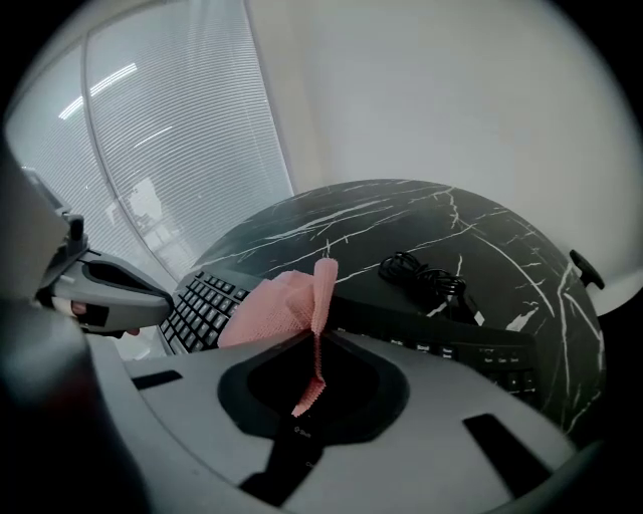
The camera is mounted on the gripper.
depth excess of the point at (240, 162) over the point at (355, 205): 48.2 cm
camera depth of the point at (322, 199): 42.5 cm
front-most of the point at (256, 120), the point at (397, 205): the point at (397, 205)
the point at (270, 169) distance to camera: 96.3 cm
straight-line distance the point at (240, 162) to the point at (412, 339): 115.2 cm
